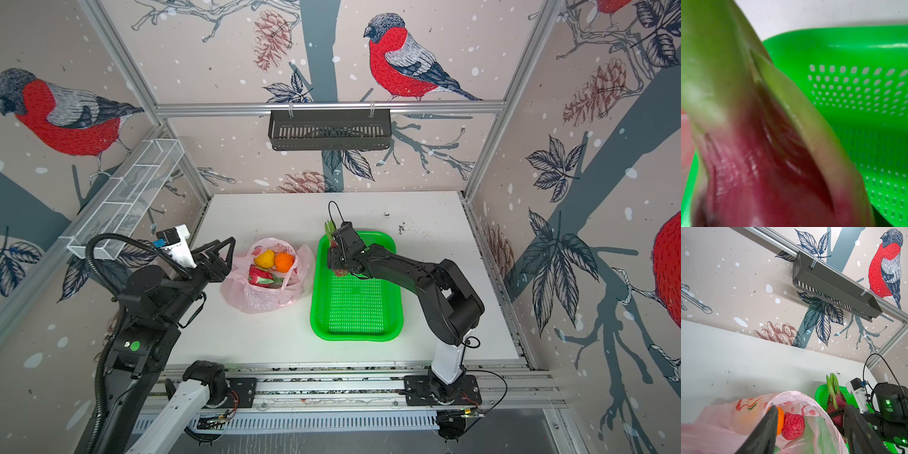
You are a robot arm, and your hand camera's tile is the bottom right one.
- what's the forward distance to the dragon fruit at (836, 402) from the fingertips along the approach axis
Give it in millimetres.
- 216 millimetres.
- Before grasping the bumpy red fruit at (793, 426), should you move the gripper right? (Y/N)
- N
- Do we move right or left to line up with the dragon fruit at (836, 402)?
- That's right.
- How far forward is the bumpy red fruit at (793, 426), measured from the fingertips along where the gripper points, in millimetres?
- 153 millimetres ahead.
